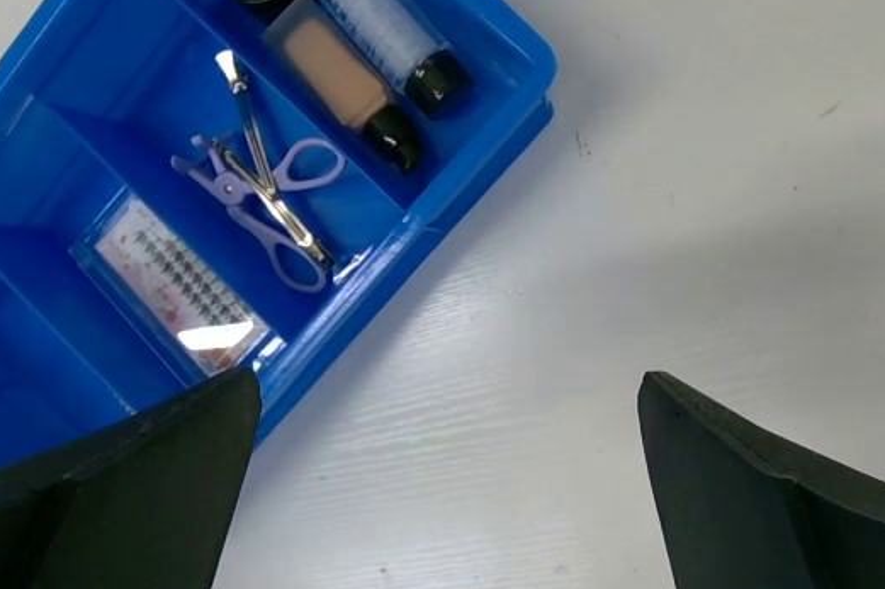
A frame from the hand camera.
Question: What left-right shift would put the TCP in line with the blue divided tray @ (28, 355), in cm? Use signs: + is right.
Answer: -26.4

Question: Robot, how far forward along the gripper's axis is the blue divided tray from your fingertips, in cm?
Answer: 14.8

